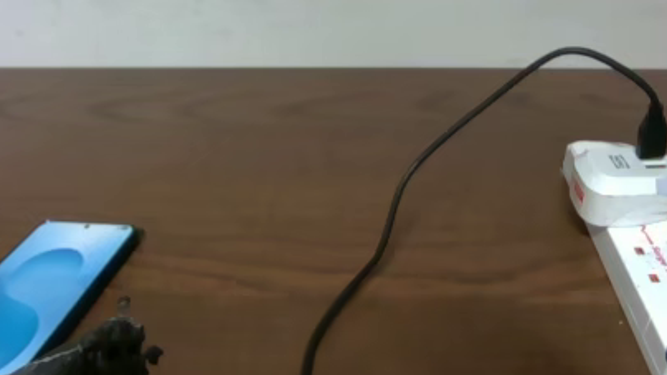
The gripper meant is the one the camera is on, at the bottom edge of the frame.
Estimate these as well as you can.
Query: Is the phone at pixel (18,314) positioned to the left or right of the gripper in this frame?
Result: left
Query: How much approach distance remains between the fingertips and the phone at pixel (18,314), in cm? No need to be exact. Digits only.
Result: 16
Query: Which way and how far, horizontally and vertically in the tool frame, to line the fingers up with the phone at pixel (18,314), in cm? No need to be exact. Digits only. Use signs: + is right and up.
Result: -21, -13
